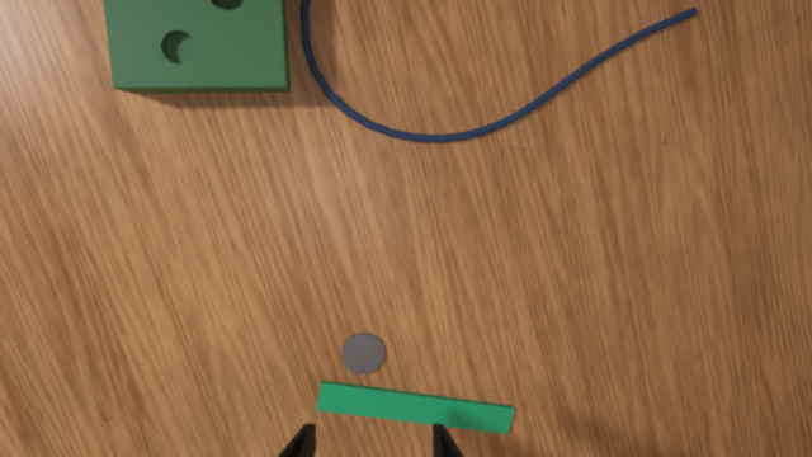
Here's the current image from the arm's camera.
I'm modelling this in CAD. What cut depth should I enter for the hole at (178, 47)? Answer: 0.6 centimeters.
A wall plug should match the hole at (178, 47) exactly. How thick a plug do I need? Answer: 1.2 centimeters.
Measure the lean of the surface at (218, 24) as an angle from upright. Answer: 90 deg.
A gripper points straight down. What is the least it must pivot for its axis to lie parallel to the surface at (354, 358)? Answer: 90 deg.
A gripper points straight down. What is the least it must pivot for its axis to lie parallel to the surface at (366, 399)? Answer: 90 deg.
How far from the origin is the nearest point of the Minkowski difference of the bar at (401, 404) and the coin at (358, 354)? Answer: 0.6 centimeters.
